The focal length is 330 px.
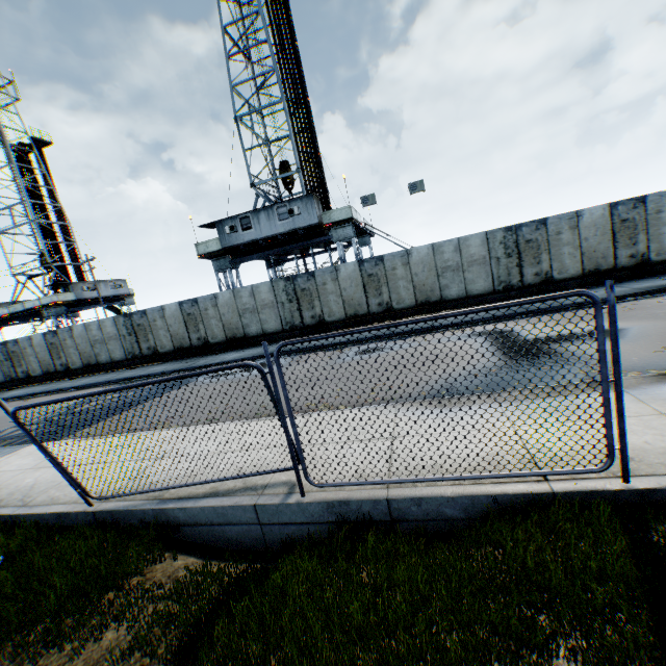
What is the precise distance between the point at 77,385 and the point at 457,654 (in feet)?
74.3

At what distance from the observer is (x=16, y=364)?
23.8m

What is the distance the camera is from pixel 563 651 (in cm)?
237

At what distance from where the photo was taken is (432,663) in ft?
7.87

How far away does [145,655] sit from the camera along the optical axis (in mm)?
3057

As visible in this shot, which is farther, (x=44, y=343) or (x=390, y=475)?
(x=44, y=343)

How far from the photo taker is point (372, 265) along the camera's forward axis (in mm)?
16906

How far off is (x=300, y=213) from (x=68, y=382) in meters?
18.1

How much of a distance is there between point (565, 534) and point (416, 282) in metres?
14.1

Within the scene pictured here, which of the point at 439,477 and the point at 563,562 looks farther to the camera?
the point at 439,477

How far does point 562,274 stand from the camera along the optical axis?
1512cm

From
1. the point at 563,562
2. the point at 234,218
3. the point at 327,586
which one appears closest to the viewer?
the point at 563,562

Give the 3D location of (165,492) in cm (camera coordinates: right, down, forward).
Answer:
(-274, 262, 547)

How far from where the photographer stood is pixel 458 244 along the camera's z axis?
15.8 meters

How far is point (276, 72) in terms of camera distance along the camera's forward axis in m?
23.0

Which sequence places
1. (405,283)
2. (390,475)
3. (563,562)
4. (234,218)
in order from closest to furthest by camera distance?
(563,562), (390,475), (405,283), (234,218)

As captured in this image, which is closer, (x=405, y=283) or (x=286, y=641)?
(x=286, y=641)

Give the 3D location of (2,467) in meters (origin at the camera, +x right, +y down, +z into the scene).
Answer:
(-8.25, 3.36, 8.31)

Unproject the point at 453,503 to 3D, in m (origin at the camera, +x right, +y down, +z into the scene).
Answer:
(1.44, 2.04, 4.00)

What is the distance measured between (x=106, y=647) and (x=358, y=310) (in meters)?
15.3

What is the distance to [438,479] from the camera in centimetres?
407

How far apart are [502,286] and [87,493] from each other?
652 inches

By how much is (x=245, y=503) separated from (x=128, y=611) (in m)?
1.60
